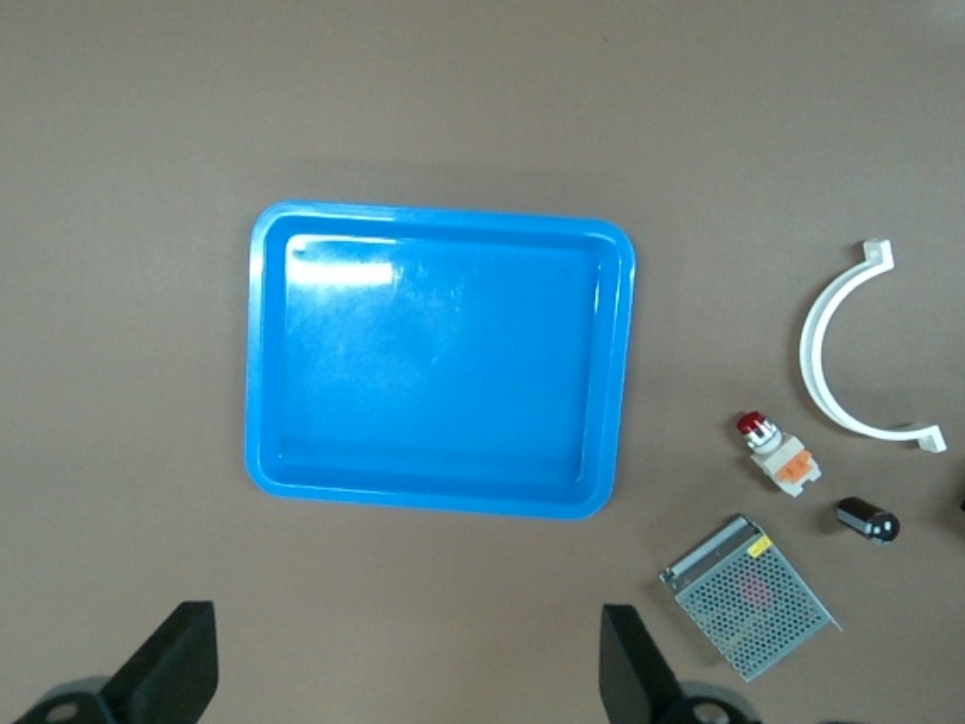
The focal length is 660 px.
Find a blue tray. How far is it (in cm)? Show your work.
Location: (437, 351)
Endpoints: (248, 346), (624, 372)
Apparent size = sqrt((624 - 248)^2 + (372 - 346)^2) = 377 px
Actual size: about 33.4 cm
Depth = focal length * actual size / apparent size = 660 * 33.4 / 377 = 58.5 cm
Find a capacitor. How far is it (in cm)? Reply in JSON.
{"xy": [857, 513], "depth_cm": 58.0}
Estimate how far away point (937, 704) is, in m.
0.63
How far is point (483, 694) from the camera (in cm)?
64.2
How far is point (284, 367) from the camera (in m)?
0.61
